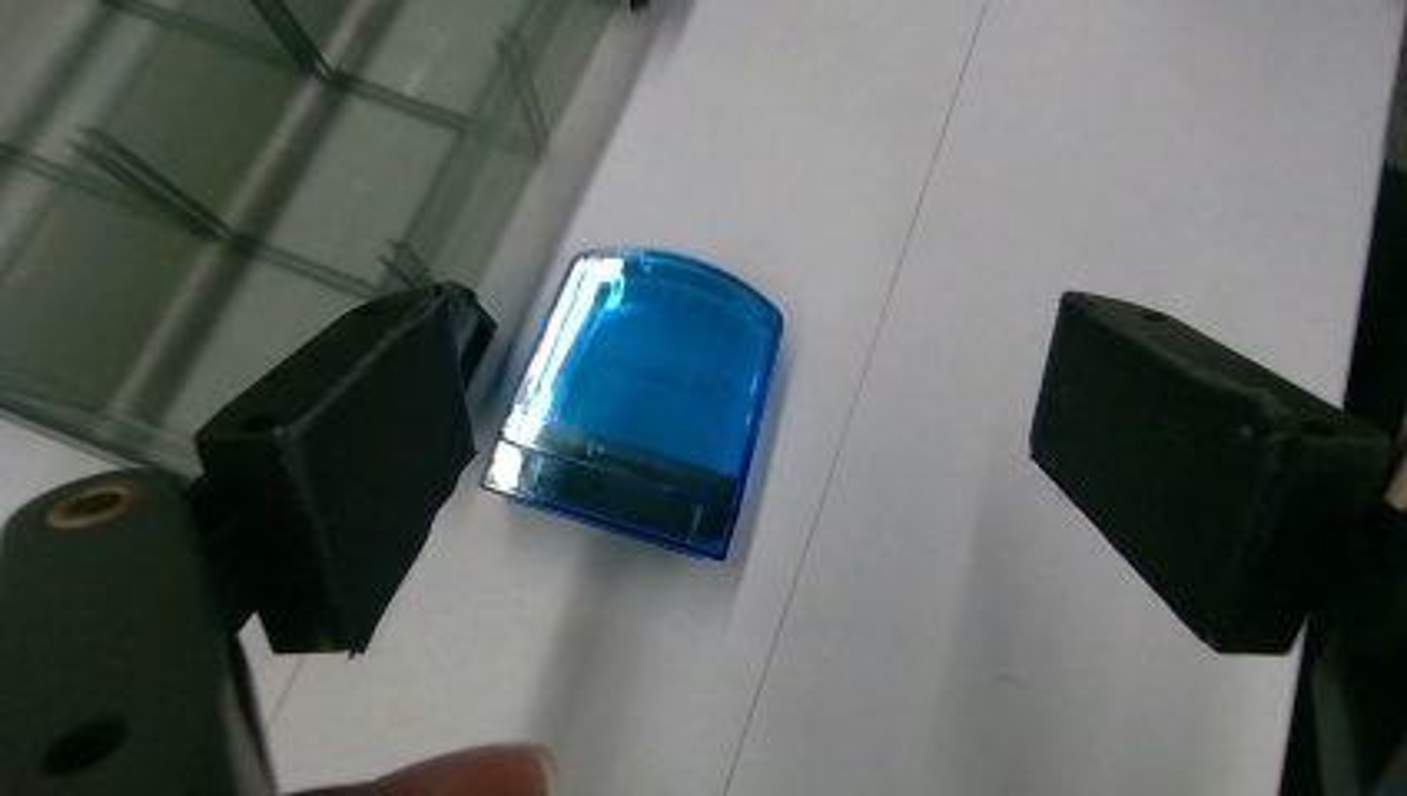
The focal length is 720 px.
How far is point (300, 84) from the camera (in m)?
0.178
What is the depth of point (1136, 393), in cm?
8.2
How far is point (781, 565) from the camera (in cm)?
15.9
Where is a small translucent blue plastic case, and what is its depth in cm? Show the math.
Pixel: (628, 439)
Edges: (601, 526), (686, 261)
Apparent size = sqrt((686 - 601)**2 + (526 - 261)**2) = 278 px
Physical size ~ 5.8 cm
Depth = focal length * physical size / apparent size = 720 * 5.8 / 278 = 15.0 cm
